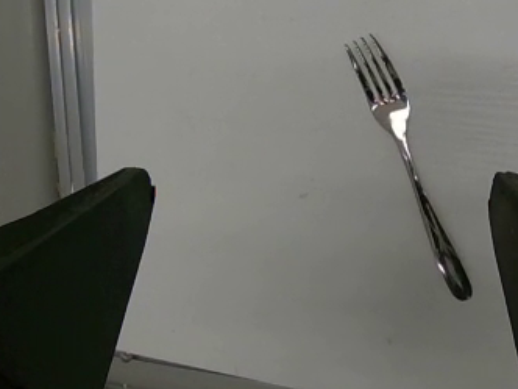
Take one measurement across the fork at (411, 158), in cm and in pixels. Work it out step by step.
True size: about 16.4 cm
Edge pixels: (362, 39), (469, 295)
Size in pixels = sqrt((469 - 362)^2 + (295 - 39)^2) = 277 px
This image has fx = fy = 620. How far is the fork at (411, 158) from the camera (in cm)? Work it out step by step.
Distance = focal length * true size / size in pixels = 620 * 16.4 / 277 = 36.7 cm
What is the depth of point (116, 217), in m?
0.13
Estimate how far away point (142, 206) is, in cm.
14.4
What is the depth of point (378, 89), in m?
0.36
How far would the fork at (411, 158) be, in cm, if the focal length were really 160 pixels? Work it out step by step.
Distance = focal length * true size / size in pixels = 160 * 16.4 / 277 = 9.5 cm
